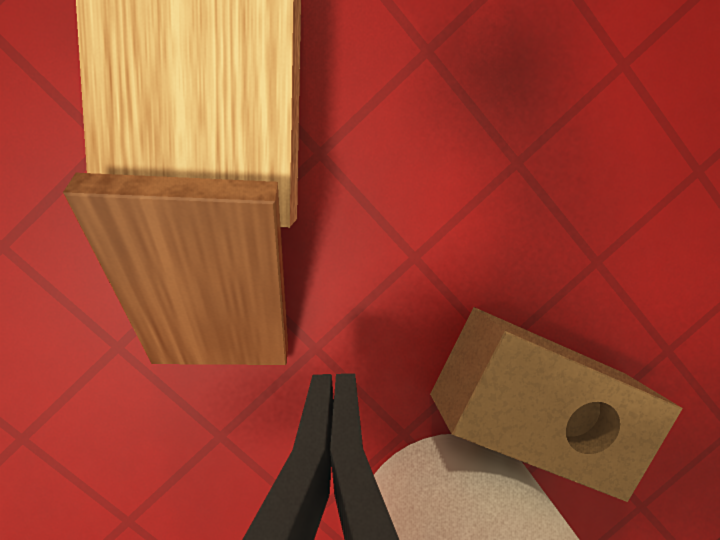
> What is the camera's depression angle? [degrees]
79°
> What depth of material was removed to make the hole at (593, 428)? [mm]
11 millimetres
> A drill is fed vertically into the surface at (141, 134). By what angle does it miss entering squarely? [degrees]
0°
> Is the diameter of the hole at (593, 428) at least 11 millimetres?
yes
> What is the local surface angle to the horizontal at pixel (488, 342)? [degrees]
90°
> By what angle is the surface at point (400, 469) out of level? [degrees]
90°
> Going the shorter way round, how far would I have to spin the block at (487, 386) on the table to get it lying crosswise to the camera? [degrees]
24°
